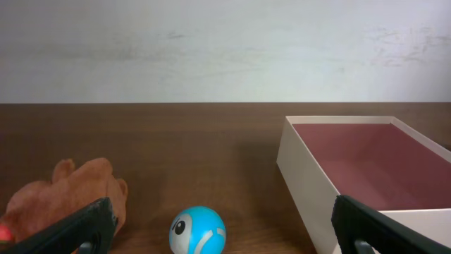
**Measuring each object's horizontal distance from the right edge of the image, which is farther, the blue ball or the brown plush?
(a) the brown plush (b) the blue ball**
a

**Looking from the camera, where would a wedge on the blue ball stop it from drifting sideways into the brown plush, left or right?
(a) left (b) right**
a

